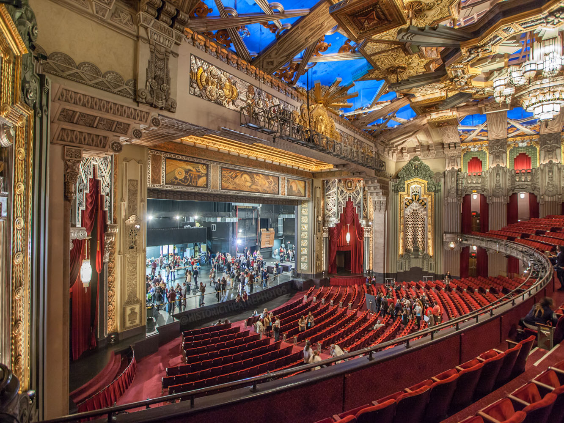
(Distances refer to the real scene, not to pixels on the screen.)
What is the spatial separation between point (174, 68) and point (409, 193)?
53.5ft

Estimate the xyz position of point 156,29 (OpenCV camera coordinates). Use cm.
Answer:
(-230, -336, 534)

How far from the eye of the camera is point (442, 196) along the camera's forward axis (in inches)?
683

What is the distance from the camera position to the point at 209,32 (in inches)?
260

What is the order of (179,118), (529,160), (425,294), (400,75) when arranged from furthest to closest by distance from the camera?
(529,160) → (425,294) → (400,75) → (179,118)

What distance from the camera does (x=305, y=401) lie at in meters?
2.73

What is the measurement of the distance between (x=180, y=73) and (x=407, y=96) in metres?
9.25

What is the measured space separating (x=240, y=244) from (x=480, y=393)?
18.8 meters

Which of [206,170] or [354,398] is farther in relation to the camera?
[206,170]

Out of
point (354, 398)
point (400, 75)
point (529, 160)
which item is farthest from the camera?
point (529, 160)

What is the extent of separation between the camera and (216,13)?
626 centimetres

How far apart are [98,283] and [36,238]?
4.72m

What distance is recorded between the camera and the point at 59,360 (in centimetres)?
430

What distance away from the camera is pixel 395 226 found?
18.2 m

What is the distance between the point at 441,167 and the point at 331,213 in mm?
7748

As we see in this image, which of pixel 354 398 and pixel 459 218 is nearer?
pixel 354 398

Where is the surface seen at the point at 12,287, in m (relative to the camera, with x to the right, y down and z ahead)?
(-3.02, 0.85, 3.34)

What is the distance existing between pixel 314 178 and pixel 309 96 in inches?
277

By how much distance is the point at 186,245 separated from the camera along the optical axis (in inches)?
821

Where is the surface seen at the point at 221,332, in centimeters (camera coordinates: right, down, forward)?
(-196, 398, 941)

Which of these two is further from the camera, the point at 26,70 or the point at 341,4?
the point at 341,4

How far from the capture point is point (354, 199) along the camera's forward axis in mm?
17399

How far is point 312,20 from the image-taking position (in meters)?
6.75
